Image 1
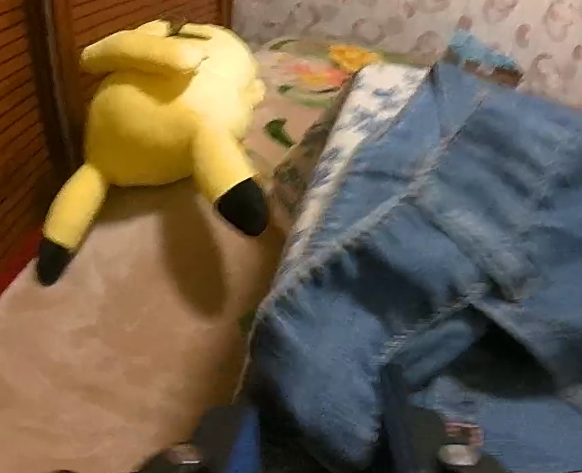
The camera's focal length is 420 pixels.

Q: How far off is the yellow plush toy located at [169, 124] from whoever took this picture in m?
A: ~0.466 m
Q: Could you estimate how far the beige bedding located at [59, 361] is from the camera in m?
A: ~0.366 m
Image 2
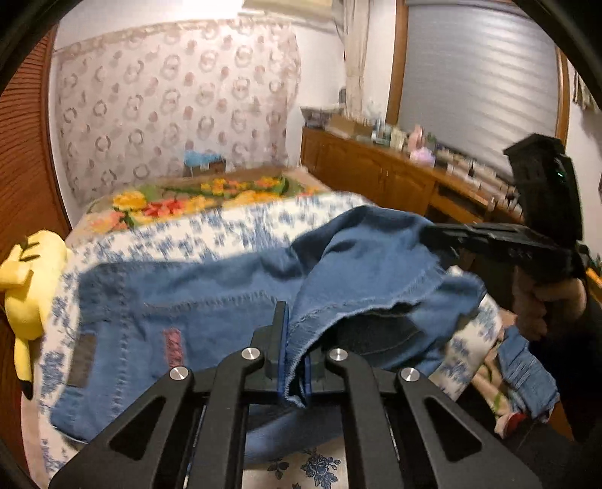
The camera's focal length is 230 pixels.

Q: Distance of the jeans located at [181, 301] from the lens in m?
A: ~0.215 m
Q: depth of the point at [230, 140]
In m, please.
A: ~1.886 m
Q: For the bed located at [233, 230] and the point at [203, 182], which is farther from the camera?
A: the point at [203, 182]
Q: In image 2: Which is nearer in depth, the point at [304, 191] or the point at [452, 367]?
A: the point at [452, 367]
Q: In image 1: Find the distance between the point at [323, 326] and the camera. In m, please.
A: ~0.113 m
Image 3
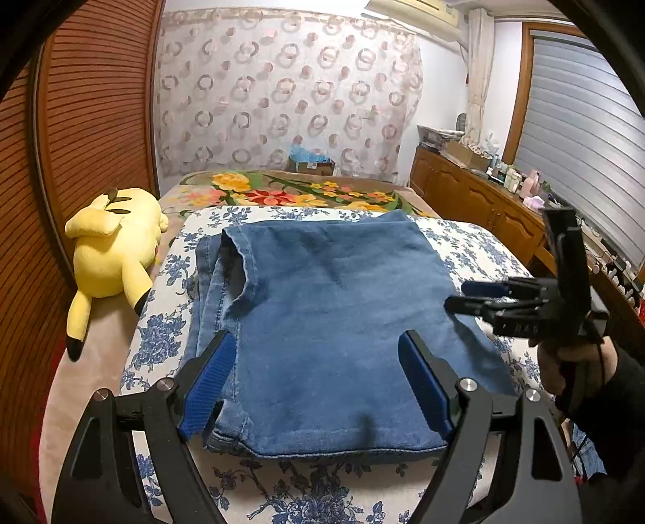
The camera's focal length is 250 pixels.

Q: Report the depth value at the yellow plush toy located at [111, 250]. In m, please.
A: ~0.397 m
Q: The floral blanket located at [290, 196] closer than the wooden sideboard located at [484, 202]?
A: yes
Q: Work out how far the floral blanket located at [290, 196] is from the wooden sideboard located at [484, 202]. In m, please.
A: ~1.276 m
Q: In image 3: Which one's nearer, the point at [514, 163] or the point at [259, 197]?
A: the point at [259, 197]
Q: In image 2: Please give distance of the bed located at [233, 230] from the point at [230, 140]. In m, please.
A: ~1.840 m
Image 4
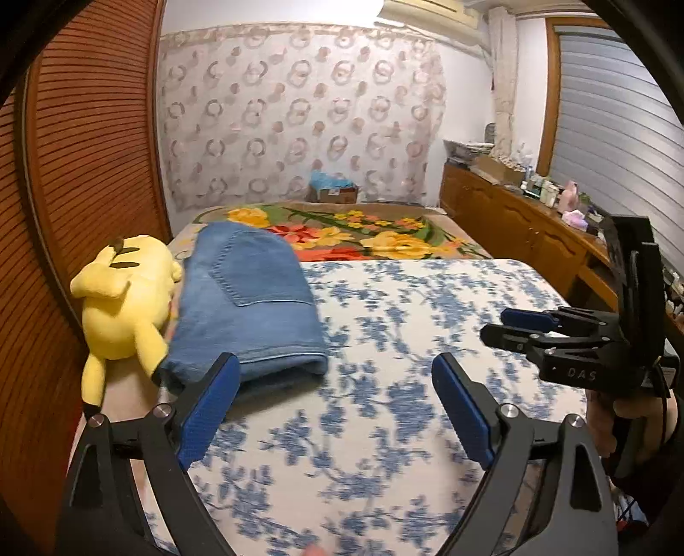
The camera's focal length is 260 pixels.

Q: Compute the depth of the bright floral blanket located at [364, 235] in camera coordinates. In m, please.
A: ~1.161 m
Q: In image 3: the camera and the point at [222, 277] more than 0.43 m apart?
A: no
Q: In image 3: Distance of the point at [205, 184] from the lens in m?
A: ~1.124 m
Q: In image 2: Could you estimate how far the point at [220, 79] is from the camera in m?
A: ~1.508 m
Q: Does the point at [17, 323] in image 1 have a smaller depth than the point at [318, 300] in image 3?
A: no
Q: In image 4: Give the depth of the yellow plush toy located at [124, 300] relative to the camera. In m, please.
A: ~0.414 m
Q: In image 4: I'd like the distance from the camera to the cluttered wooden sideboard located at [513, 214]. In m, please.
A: ~1.373 m
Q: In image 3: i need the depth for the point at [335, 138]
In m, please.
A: ~1.908 m
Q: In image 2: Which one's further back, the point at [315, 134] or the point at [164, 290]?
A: the point at [315, 134]
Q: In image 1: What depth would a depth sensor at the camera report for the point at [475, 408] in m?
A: ~0.117 m
